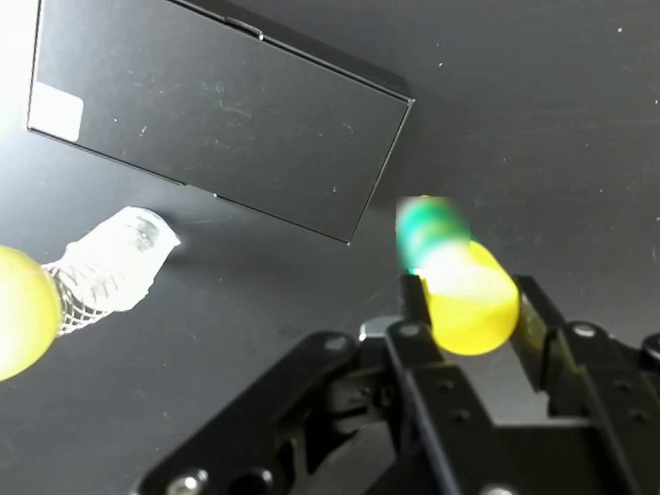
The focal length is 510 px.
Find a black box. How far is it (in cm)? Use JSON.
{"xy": [188, 89], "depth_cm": 28.2}
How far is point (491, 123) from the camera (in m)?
0.37
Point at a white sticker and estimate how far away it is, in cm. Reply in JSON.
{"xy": [55, 106], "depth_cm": 28.5}
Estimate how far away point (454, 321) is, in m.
0.16
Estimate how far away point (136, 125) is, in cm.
29.1
